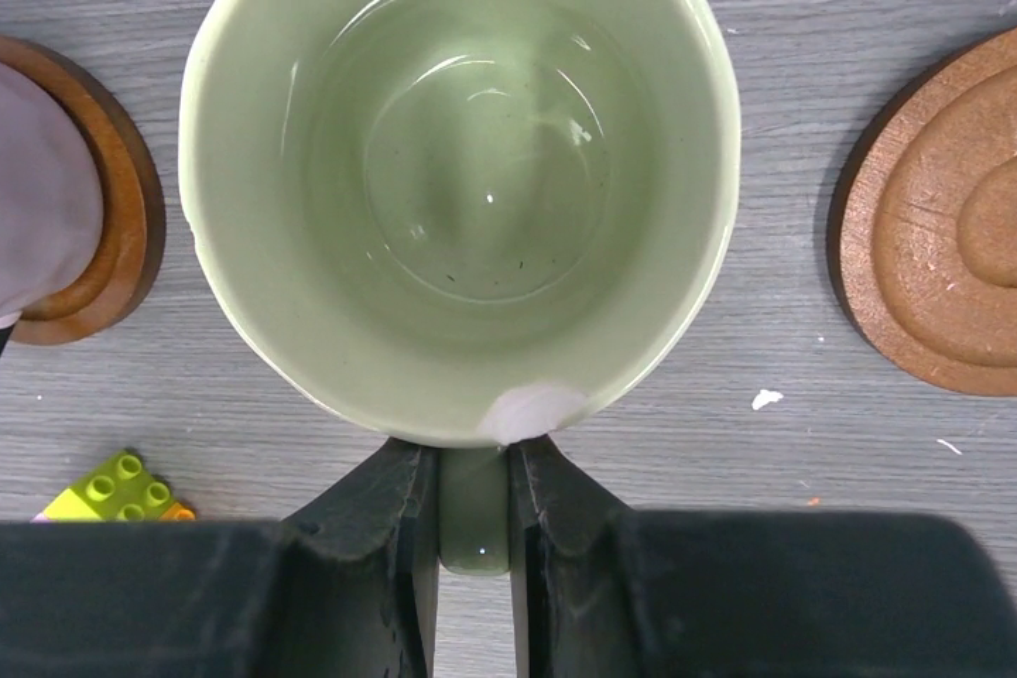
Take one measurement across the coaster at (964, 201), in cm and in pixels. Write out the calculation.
Real span ≈ 10.1 cm
Edges: (961, 54), (961, 391)
Span in the image = 391 − 54 = 337 px
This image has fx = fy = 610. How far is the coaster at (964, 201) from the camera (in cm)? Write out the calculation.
Distance from the camera = focal length × real span ÷ span in the image = 610 × 10.1 ÷ 337 = 18.3 cm
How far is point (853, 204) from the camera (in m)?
0.181
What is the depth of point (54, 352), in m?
0.248
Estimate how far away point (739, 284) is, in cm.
20.3
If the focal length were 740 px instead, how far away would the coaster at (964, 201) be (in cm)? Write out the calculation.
Distance from the camera = focal length × real span ÷ span in the image = 740 × 10.1 ÷ 337 = 22.2 cm
